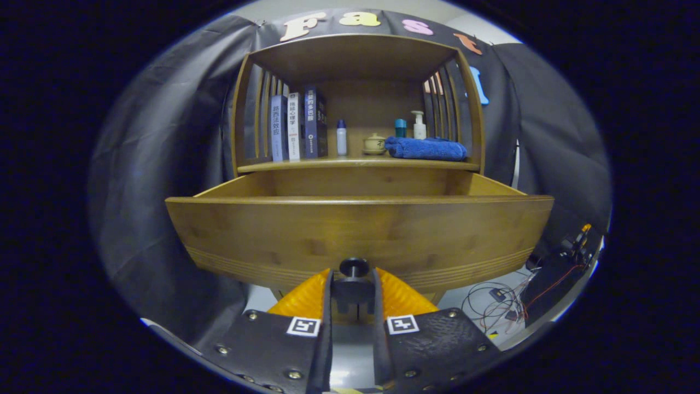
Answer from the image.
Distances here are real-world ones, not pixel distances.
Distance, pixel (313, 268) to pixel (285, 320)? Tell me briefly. The straight-line distance between pixel (313, 268) and pixel (285, 320) is 0.100 metres.
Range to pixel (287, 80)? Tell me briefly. Pixel (287, 80) is at a depth of 0.481 metres.
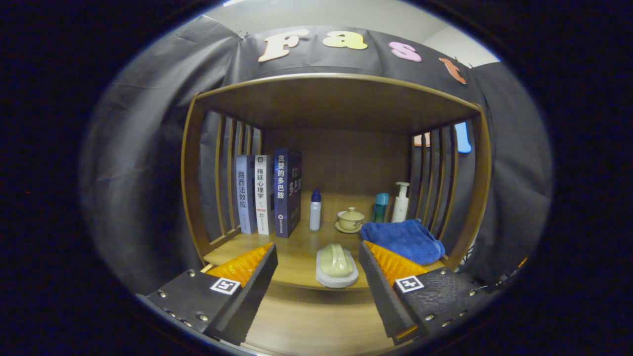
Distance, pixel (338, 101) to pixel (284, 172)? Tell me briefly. The straight-line distance between pixel (338, 101) and pixel (284, 172) is 0.226 metres.
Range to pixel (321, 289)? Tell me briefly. Pixel (321, 289) is at a depth of 0.224 metres.
